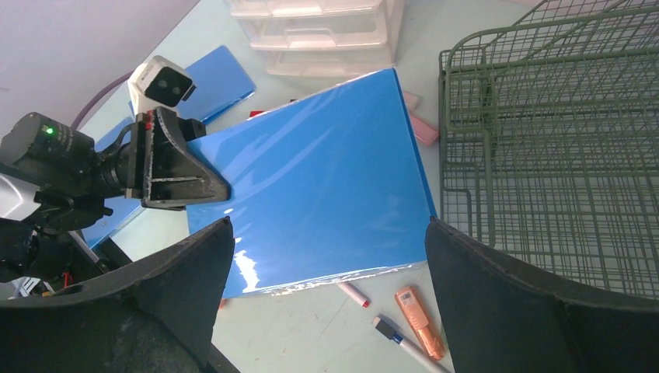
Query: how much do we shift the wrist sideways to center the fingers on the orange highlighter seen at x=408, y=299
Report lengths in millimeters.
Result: About 93 millimeters to the right.
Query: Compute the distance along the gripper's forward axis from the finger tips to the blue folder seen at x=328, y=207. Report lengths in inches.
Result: Around 3 inches to go.
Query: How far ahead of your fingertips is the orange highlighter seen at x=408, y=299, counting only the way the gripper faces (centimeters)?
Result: Around 7 centimeters forward.
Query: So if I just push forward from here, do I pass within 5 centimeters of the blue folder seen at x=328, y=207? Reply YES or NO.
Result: NO
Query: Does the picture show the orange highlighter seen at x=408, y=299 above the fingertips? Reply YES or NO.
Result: NO.
